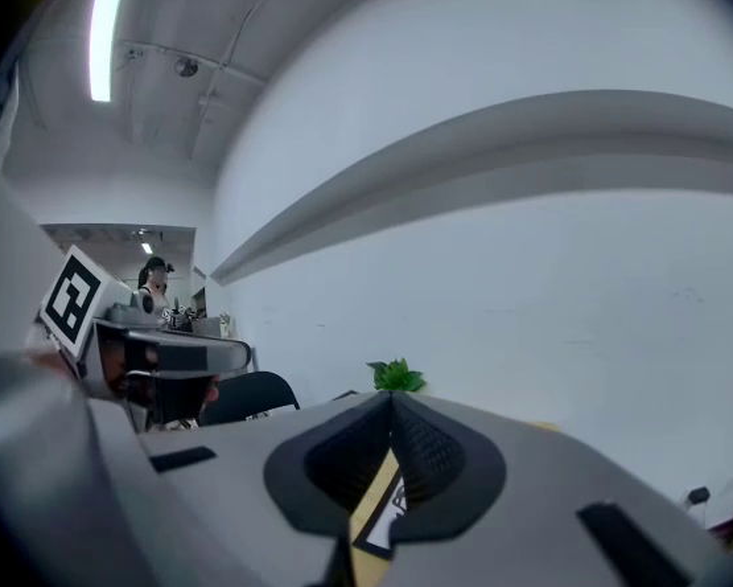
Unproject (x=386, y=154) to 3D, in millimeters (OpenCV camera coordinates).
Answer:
(47, -391, 492)

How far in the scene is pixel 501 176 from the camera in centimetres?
42.0

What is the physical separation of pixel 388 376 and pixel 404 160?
2.191 ft

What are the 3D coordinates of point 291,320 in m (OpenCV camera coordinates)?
(-0.446, 0.159, 1.156)

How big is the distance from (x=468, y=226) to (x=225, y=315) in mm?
2393

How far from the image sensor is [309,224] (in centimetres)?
100.2

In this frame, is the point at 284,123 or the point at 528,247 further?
the point at 284,123

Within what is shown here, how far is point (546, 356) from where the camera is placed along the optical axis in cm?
36.7

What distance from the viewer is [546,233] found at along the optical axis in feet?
1.184

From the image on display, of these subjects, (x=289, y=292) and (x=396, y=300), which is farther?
(x=289, y=292)

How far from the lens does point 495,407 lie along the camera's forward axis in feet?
1.466

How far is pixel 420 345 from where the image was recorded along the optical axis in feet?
1.989

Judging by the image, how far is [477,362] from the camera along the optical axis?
1.597 feet

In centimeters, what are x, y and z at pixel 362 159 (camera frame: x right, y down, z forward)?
(-1.9, -38.8, 51.8)

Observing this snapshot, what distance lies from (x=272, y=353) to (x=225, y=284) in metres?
1.663

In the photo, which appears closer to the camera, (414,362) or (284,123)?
(414,362)

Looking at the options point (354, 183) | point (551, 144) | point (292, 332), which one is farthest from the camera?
point (292, 332)

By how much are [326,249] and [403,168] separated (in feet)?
1.601

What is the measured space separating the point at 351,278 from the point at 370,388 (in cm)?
44.8

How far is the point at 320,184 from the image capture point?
65.0 cm

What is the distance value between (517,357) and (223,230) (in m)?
2.344

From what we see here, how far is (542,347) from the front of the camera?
37.5 centimetres

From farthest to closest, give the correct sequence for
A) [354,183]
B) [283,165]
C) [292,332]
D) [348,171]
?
[292,332]
[283,165]
[354,183]
[348,171]
